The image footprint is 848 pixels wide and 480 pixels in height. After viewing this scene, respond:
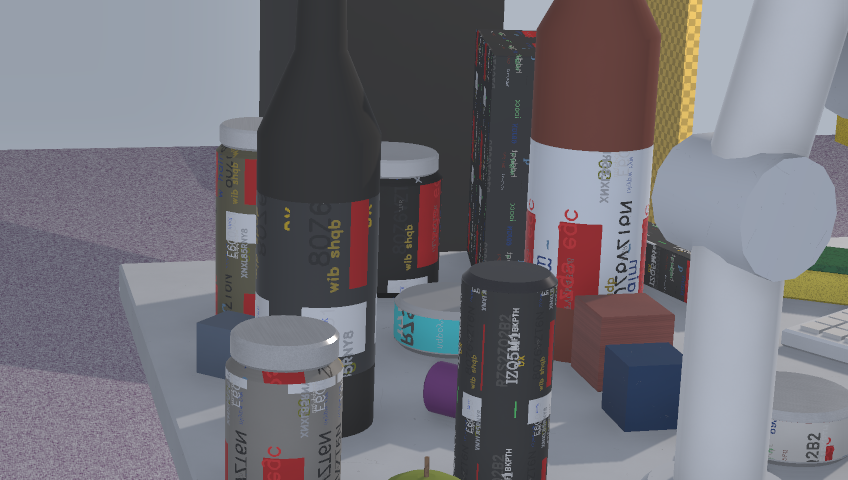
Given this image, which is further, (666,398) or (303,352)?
(666,398)

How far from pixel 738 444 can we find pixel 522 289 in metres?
0.139

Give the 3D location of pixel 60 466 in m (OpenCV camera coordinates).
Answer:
(-0.616, 0.384, 2.744)

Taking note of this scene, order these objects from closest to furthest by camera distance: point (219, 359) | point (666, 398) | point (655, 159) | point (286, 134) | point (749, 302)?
point (749, 302) < point (286, 134) < point (666, 398) < point (219, 359) < point (655, 159)

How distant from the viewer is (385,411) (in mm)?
1052

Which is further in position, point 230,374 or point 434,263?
point 434,263

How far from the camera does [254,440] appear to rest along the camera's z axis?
0.877 m

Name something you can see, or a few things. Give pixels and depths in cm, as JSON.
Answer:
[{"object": "jar", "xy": [283, 400], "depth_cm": 86.9}]

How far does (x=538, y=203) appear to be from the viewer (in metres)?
1.152

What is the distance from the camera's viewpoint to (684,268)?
1316 mm

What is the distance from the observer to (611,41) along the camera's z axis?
1.102 metres

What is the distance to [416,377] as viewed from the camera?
111.9cm

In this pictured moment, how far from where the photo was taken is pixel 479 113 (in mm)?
1355

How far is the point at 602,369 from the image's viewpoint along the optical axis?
3.605 feet

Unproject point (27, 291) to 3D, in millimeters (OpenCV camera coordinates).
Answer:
(-915, 119, 3733)

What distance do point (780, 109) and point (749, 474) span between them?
19.1cm

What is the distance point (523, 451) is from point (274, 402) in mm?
140

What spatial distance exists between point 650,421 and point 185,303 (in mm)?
412
